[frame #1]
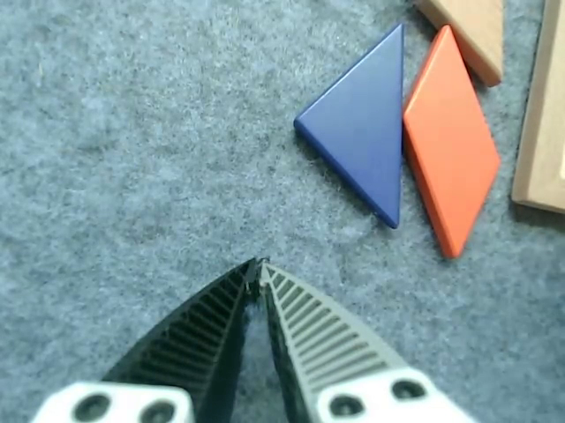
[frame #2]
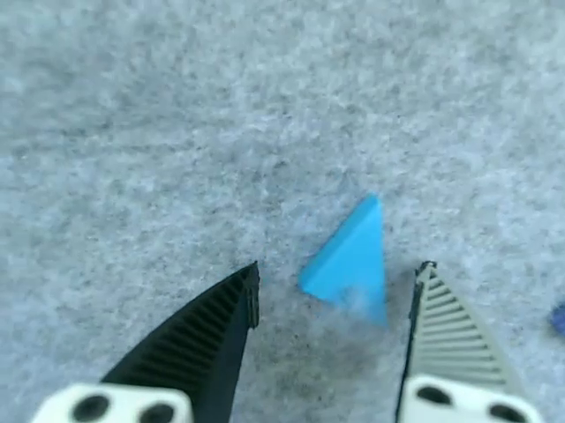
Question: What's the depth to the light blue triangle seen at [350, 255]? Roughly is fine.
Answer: approximately 0.13 m

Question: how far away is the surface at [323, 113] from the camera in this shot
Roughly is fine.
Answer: approximately 0.13 m

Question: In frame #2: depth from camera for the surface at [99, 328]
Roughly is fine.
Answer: approximately 0.13 m

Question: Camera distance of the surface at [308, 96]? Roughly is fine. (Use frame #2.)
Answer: approximately 0.13 m

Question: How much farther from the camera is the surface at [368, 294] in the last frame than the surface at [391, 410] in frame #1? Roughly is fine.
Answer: 0.07 m

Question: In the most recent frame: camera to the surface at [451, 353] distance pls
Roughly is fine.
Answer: approximately 0.09 m

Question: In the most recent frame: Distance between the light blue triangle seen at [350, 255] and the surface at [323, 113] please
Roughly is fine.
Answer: approximately 0.05 m

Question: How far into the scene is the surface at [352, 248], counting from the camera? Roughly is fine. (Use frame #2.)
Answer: approximately 0.13 m

